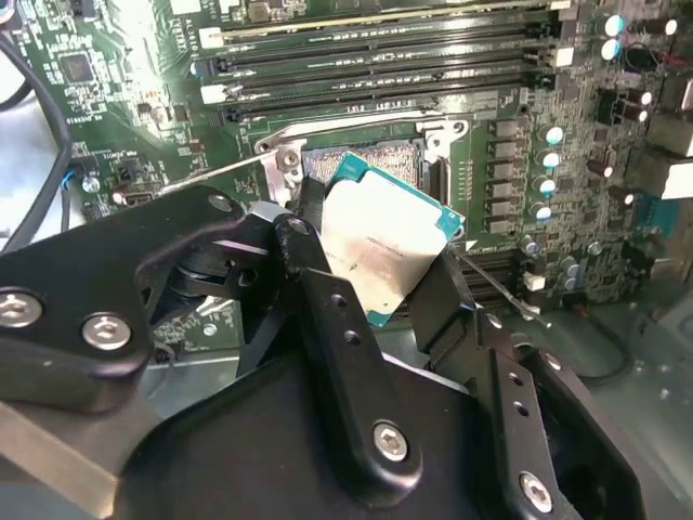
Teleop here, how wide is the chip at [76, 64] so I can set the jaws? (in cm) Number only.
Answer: 1.2
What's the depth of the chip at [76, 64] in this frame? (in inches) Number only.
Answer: 7.3
